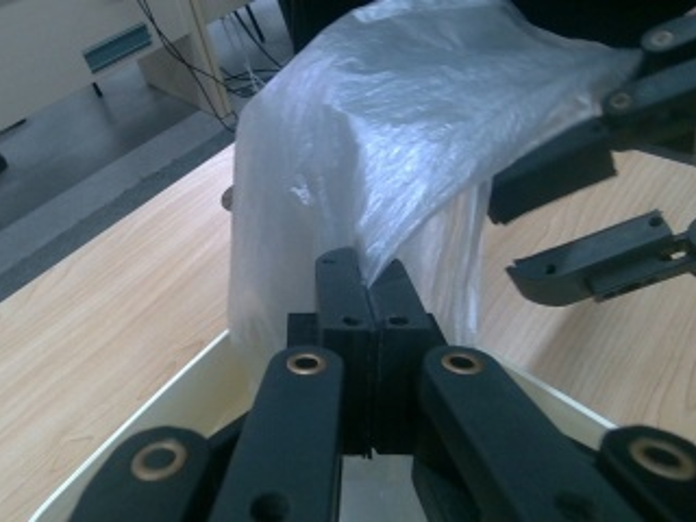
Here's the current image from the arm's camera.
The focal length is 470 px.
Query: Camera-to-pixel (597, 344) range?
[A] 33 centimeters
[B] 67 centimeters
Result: A
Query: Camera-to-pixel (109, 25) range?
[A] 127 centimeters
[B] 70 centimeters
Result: A
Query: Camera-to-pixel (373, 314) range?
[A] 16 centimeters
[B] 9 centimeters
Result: B
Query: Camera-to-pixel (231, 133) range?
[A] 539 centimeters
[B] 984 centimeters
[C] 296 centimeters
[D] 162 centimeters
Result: D
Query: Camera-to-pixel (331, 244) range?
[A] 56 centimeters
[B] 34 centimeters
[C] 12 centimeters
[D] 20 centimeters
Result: C
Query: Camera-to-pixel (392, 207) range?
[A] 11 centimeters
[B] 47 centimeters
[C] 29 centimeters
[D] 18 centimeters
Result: A
